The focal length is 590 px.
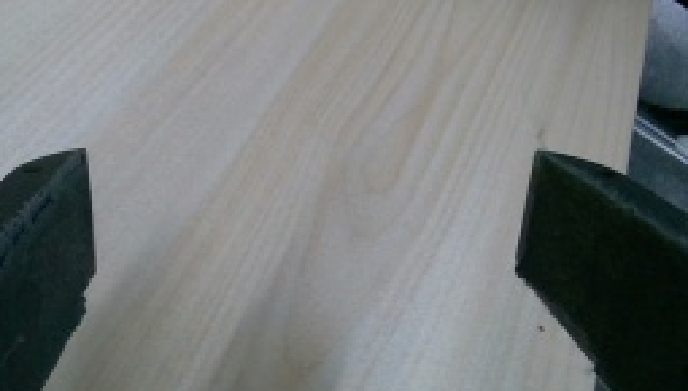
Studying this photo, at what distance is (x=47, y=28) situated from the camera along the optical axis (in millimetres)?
138

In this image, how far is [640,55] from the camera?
24.1 centimetres

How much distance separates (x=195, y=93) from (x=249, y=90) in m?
0.015

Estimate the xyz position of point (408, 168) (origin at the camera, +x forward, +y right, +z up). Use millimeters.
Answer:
(167, 17, 8)

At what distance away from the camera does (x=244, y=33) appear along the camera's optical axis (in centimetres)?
16.4

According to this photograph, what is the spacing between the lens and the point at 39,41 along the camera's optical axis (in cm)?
13.5

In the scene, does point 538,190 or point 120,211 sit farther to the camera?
point 120,211

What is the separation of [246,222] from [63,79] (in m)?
0.057

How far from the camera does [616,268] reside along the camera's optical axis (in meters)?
0.084

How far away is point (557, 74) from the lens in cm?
21.4

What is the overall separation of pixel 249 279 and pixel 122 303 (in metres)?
0.029

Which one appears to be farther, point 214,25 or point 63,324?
point 214,25

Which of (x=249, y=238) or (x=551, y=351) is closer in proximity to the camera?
(x=249, y=238)

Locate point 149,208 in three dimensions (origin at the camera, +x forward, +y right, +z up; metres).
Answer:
(0.129, -0.044, -0.003)

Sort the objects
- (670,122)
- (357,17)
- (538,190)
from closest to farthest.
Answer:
(538,190) < (357,17) < (670,122)

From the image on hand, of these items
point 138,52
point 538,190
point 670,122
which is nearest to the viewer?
point 538,190

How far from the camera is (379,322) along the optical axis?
0.142 m

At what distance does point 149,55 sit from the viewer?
0.483 feet

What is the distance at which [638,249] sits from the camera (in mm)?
80

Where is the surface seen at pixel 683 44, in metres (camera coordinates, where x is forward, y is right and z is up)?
(2.018, 1.077, 0.492)

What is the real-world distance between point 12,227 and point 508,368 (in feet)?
0.402

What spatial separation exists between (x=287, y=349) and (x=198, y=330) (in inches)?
0.79

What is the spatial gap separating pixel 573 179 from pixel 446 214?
0.075 metres
